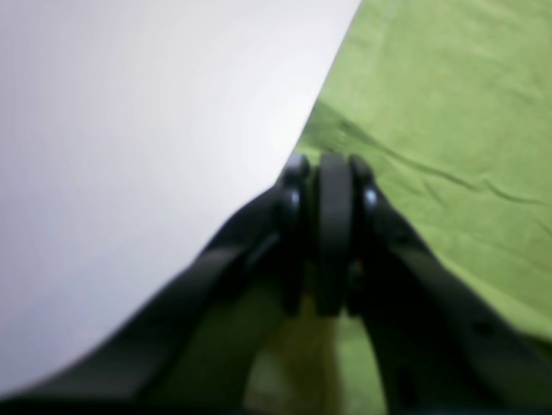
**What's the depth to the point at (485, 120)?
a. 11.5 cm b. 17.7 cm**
b

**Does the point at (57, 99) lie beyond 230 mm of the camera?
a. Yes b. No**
b

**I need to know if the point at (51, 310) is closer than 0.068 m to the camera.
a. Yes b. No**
b

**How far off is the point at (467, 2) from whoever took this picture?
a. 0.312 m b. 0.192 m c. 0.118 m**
b

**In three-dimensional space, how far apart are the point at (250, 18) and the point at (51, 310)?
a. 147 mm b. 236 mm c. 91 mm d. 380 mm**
a

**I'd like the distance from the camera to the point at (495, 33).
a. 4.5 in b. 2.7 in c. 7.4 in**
c

